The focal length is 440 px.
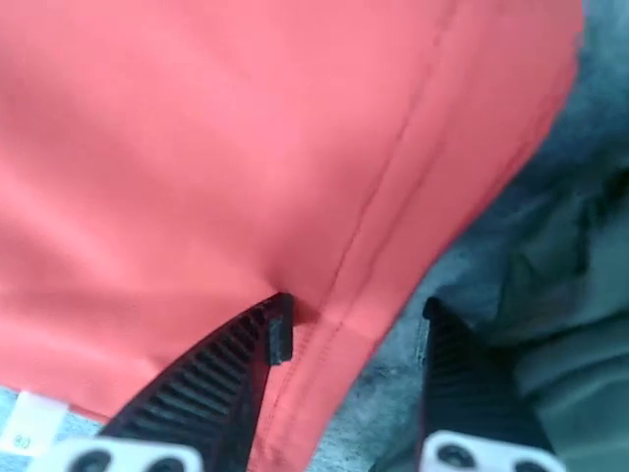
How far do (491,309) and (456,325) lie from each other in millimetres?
14

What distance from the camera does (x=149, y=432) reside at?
0.260 ft

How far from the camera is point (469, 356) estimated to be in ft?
0.317

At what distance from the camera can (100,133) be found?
94mm

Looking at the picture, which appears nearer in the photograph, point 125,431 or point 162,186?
point 125,431

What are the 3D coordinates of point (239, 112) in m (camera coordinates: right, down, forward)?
(-0.017, -0.025, 0.090)

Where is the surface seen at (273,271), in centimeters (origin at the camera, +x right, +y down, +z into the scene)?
(-1.3, 0.9, 11.3)

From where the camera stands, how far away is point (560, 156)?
8.8 cm

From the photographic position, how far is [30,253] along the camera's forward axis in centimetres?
11.0

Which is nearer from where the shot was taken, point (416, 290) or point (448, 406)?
point (448, 406)

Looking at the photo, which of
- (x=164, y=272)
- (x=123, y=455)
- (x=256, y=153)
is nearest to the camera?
(x=123, y=455)

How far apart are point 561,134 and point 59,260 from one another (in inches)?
4.67

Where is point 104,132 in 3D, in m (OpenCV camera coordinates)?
(-0.046, -0.022, 0.094)

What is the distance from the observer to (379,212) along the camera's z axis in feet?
0.314

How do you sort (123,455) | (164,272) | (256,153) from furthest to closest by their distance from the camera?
(164,272)
(256,153)
(123,455)

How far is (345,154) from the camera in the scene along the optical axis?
0.298ft

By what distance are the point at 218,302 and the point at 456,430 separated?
0.230ft

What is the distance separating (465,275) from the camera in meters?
0.110

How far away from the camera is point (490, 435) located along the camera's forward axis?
79 millimetres

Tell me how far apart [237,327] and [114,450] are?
41 millimetres

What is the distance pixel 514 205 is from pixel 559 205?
0.040 ft

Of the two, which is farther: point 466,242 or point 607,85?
point 466,242
